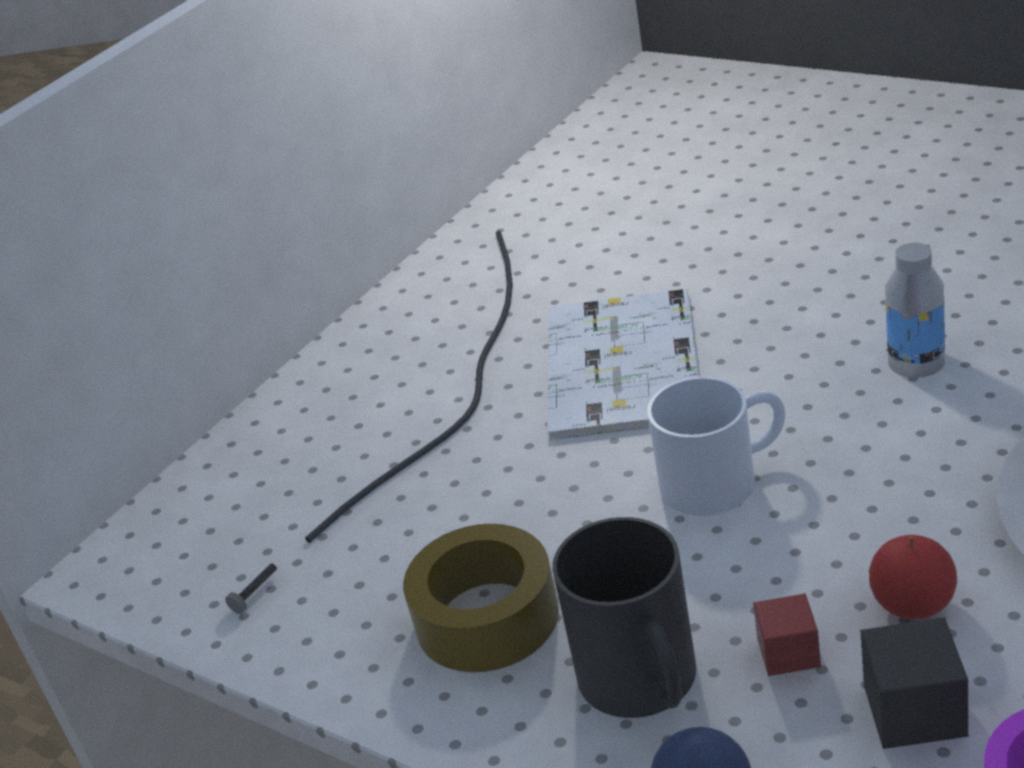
Q: How far away does the cube at 915,683 sit from the point where this was shot?
A: 98.8 cm
Q: Quick one: depth of the mug at 711,457?
A: 120.5 cm
Q: Which lies at the greater depth: the bottle at 915,314 or the surface at 992,93?
A: the surface at 992,93
Q: The surface at 945,229 and the surface at 527,650: which one is nearer to the camera?
A: the surface at 527,650
Q: Give the depth of the surface at 1000,490 relative to the camera.
A: 117.4 cm
Q: In terms of distance to the camera, which is greater: the surface at 903,628 or the surface at 85,340?
A: the surface at 85,340
Q: What depth would a depth sensor at the camera report for the surface at 561,745?
A: 107.4 cm
